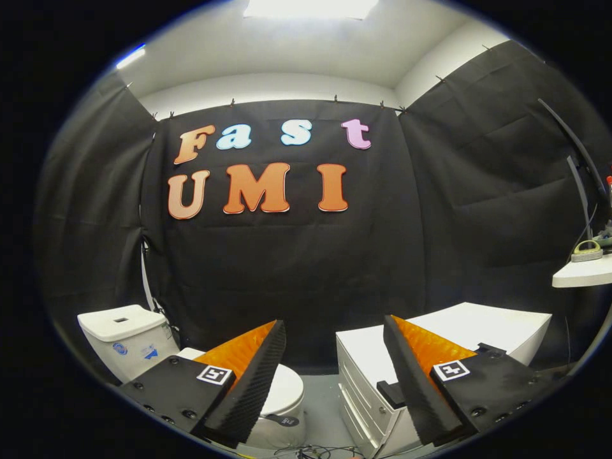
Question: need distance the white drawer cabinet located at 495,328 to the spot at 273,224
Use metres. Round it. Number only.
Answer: 1.12

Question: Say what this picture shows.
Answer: It shows a wide fisheye view of a black-curtained room with colourful lettering, a white toilet and a white cabinet, seen past a gripper's two fingers.

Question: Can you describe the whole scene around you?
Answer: I'm facing a corner of a room hung with black curtains, with large colourful letters spelling 'Fast UMI' on the back one. Below are a white toilet on the left and a white drawer cabinet on the right, with some cables on the floor. My two gripper fingers, black with orange parts, reach in from the bottom.

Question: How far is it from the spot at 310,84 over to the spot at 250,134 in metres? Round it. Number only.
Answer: 0.82

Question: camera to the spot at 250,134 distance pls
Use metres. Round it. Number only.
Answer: 1.19

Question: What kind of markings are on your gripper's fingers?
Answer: Each side of my gripper carries a small square black-and-white marker tag.

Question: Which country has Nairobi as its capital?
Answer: Kenya

